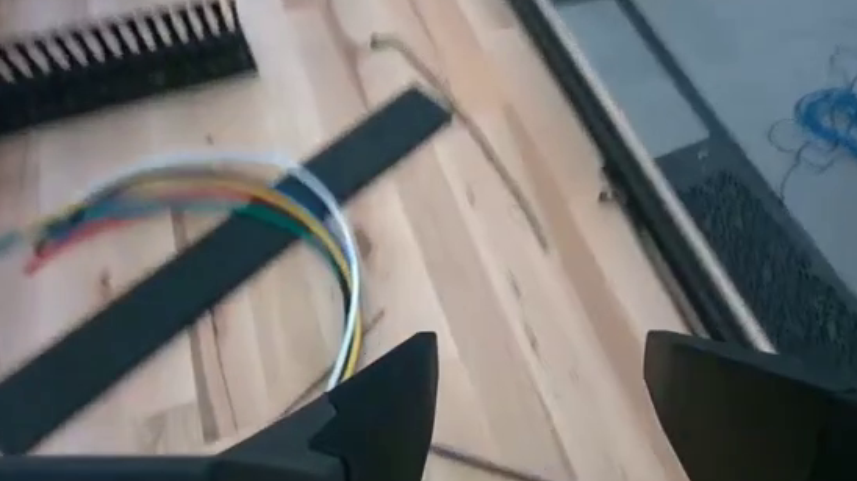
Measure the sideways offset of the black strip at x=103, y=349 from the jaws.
left by 11.0 inches
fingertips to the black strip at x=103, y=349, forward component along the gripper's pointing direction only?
8.1 inches
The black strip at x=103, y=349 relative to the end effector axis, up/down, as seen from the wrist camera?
down by 4.7 inches
